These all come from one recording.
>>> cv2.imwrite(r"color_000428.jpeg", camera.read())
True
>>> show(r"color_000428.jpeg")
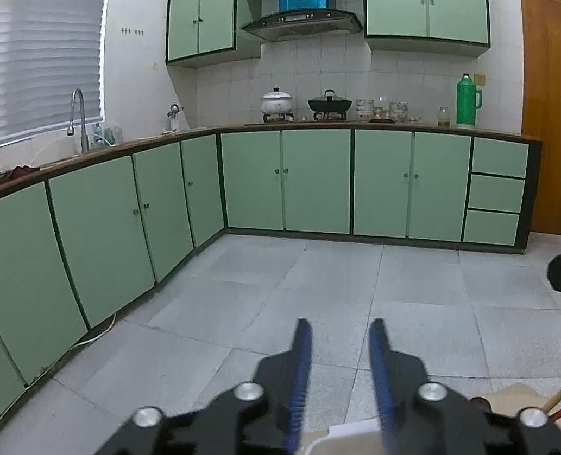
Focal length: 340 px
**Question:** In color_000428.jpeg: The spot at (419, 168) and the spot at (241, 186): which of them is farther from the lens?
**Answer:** The more distant is the spot at (241, 186).

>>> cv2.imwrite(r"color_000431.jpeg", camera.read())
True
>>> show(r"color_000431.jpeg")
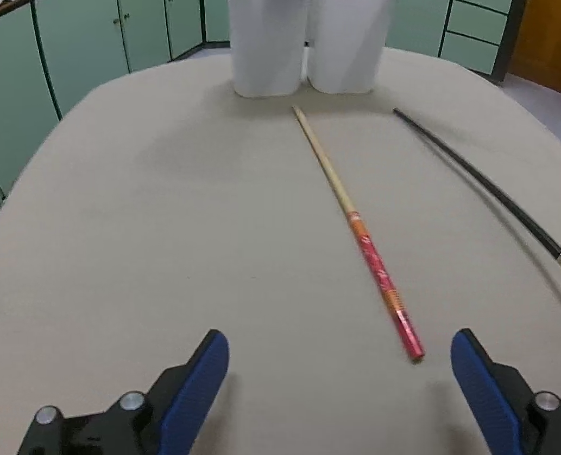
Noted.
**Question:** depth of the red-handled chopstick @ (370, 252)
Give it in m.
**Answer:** 0.16 metres from the camera.

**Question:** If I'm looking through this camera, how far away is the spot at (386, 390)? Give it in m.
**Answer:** About 0.12 metres from the camera.

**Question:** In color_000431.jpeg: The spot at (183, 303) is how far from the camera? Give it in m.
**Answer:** Roughly 0.15 metres.

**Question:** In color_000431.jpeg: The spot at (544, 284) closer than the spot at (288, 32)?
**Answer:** Yes.

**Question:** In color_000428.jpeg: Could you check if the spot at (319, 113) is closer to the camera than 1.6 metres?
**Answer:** No.

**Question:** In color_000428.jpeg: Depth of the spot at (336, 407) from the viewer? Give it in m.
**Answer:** I'd estimate 0.94 metres.

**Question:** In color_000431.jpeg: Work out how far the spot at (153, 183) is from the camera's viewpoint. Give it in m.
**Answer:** 0.22 metres from the camera.

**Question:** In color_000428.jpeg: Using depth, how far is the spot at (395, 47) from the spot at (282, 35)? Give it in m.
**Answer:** 0.84 metres or so.

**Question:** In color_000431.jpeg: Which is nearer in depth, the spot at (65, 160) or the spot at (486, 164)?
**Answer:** The closer one is the spot at (486, 164).

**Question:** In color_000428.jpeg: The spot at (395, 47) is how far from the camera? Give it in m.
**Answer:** Looks like 2.03 metres.

